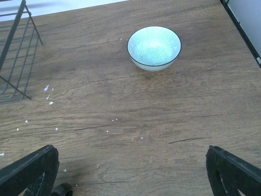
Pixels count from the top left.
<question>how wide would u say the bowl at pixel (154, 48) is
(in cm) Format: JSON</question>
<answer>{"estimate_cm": 11}</answer>
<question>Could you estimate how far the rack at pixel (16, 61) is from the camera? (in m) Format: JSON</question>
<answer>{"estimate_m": 0.43}</answer>
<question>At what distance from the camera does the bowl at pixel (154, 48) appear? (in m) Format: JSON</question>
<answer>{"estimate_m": 0.38}</answer>
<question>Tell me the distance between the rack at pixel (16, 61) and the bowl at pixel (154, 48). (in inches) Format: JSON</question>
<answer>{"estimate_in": 15}</answer>
